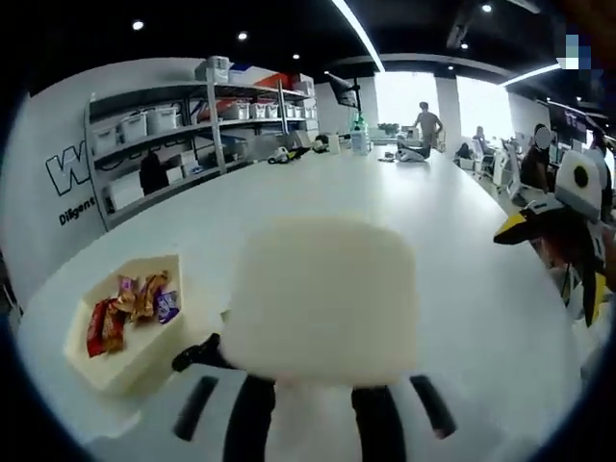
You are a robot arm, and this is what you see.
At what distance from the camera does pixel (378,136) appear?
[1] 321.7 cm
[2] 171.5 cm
[1]

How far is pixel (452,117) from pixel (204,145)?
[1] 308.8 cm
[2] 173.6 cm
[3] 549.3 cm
[3]

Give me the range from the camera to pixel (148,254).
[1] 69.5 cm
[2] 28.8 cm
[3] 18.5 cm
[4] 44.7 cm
[2]

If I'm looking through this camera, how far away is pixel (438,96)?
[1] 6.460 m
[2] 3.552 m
[2]

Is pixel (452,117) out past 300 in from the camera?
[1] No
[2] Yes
[1]

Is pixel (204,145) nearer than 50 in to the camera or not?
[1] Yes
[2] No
[2]

